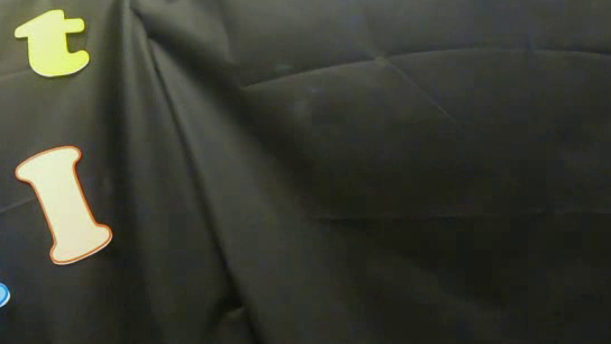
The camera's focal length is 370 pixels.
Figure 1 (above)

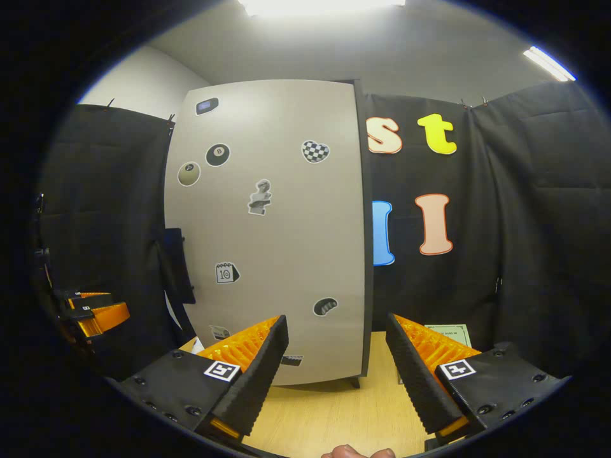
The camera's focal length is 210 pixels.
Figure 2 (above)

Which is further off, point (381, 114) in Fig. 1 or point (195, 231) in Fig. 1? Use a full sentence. Comparing how far point (381, 114) in Fig. 1 and point (195, 231) in Fig. 1 are from the camera, the farther is point (195, 231) in Fig. 1.
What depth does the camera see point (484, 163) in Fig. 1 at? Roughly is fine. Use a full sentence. Seen from the camera, point (484, 163) in Fig. 1 lies at a depth of 63 centimeters.
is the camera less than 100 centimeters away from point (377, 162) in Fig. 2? Yep
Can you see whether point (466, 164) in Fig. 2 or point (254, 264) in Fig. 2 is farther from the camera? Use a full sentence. Between point (466, 164) in Fig. 2 and point (254, 264) in Fig. 2, the one lying at greater depth is point (466, 164) in Fig. 2.
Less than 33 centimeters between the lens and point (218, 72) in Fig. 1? Nope
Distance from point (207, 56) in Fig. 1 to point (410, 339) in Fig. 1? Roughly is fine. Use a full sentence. From point (410, 339) in Fig. 1 to point (207, 56) in Fig. 1 it is 90 centimeters.
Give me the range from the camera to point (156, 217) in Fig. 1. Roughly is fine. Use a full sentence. Point (156, 217) in Fig. 1 is at a depth of 80 centimeters.
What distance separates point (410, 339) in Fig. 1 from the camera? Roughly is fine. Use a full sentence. The camera depth at point (410, 339) in Fig. 1 is 75 centimeters.
